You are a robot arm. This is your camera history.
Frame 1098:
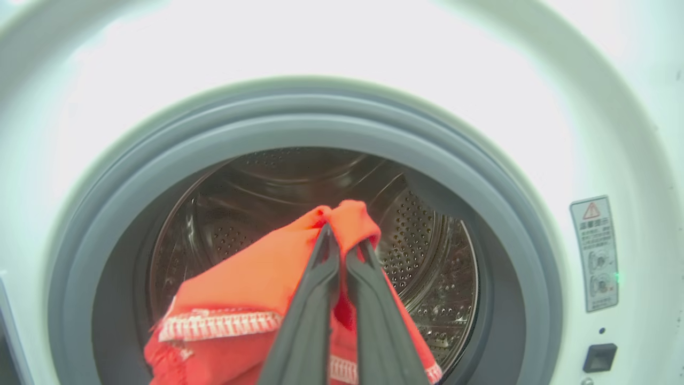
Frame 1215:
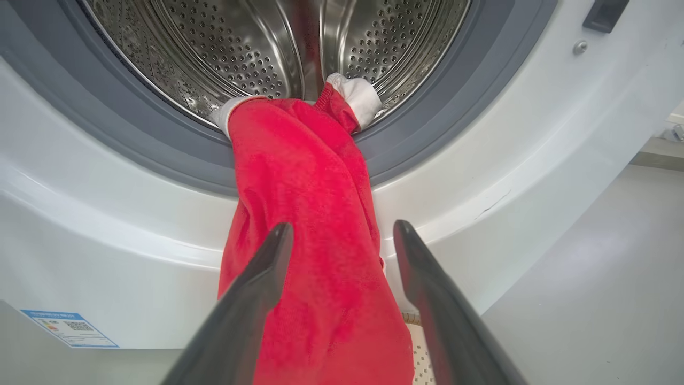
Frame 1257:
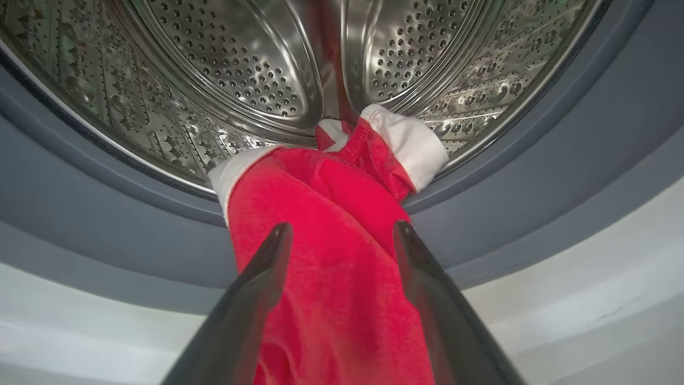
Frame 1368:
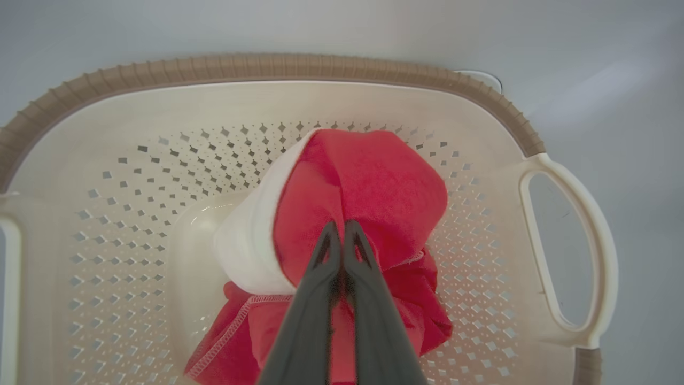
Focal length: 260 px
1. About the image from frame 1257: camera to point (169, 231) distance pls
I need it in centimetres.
16.9
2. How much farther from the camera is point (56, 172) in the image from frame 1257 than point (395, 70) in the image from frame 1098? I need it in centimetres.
2.6
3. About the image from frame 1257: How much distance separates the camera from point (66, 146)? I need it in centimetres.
16.3
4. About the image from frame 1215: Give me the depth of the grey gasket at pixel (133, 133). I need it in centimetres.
19.4
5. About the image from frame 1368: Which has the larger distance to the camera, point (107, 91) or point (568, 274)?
point (568, 274)
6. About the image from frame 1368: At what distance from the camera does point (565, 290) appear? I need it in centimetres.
37.4
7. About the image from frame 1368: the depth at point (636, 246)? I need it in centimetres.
41.8
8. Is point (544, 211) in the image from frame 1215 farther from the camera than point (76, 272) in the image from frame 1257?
Yep
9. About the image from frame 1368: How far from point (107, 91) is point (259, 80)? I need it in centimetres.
8.9
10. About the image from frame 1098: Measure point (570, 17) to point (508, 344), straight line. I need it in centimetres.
18.9
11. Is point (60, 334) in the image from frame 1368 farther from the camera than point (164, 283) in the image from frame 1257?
Yep
